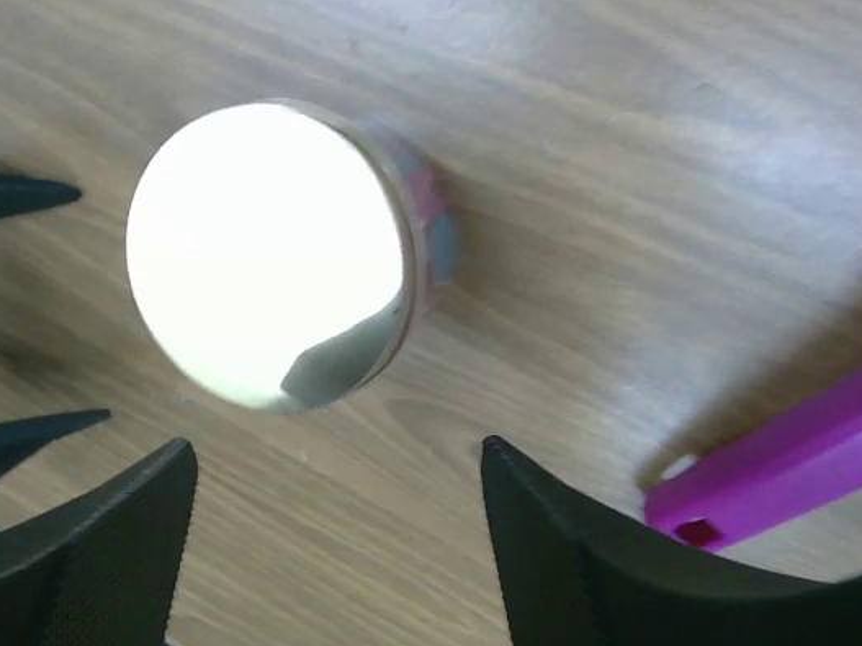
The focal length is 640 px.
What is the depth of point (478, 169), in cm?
20.8
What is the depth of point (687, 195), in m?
0.191
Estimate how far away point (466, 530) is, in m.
0.253
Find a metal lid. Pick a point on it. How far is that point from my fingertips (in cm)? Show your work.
Where the fingertips would meet: pixel (334, 451), depth ~ 14.9 cm
Metal lid: pixel (267, 224), depth ~ 16.4 cm
Ahead = object depth - fingertip depth = 16.4 - 14.9 = 1.5 cm
Right of the fingertips ~ -1.8 cm
Down from the fingertips ~ -5.6 cm
Distance = sqrt(ahead**2 + right**2 + down**2) = sqrt(1.5**2 + (-1.8)**2 + (-5.6)**2) = 6.1 cm
